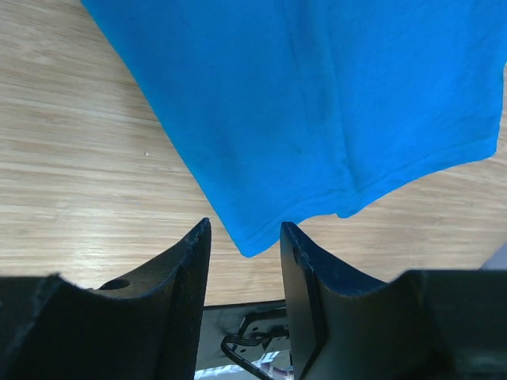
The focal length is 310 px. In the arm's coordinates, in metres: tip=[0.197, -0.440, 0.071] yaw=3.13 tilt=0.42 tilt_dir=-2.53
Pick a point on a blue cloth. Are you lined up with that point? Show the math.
Blue cloth: at (302, 108)
Spot straight below the gripper: (218, 173)
Gap right in the picture ≈ 0.053 m
Gap up in the picture ≈ 0.034 m
Picture right, in the arm's axes = (cos(yaw), sin(yaw)) = (cos(3.13), sin(3.13)) = (-1.000, 0.012)
Picture up, in the arm's axes = (-sin(yaw), cos(yaw)) = (-0.012, -1.000)
Move = gap right × picture right + gap up × picture up = 0.053 × (-1.000, 0.012) + 0.034 × (-0.012, -1.000) = (-0.053, -0.033) m
New position = tip + move = (0.197, -0.440) + (-0.053, -0.033) = (0.144, -0.473) m
Distance to move = √((-0.053)² + (-0.033)²) = 0.062 m
Lined up (within 0.02 m)? 0.062 ≥ 0.02, so no
